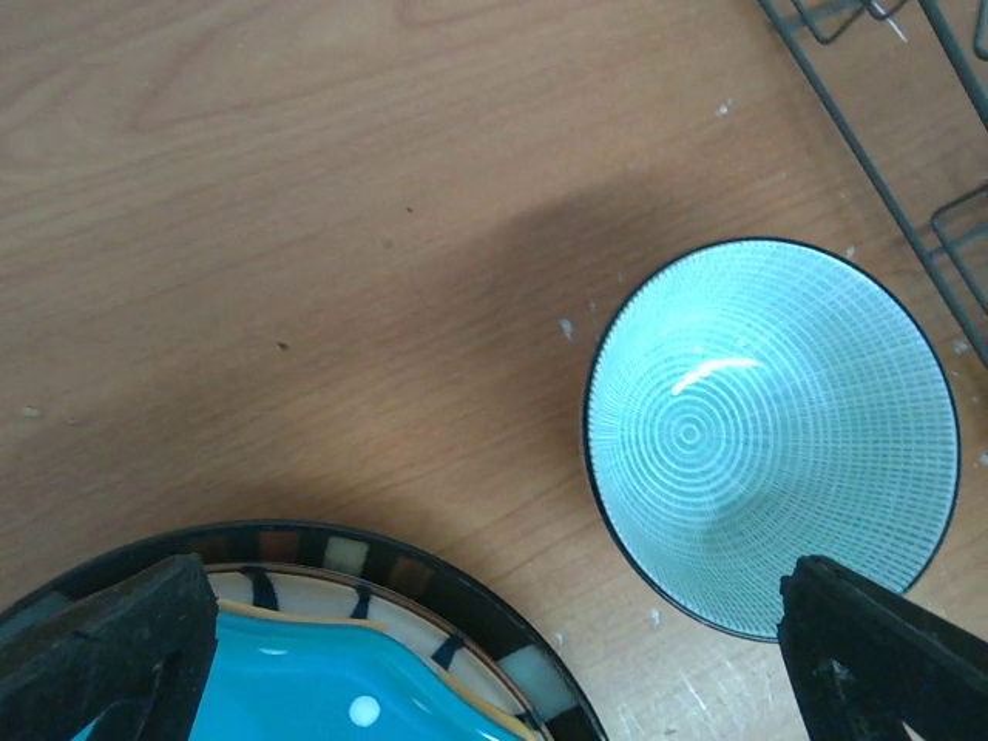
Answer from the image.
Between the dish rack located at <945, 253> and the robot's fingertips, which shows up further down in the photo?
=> The robot's fingertips.
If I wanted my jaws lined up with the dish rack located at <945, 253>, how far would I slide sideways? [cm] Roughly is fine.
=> Right by 19 centimetres.
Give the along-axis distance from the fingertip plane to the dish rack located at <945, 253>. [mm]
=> About 176 millimetres.
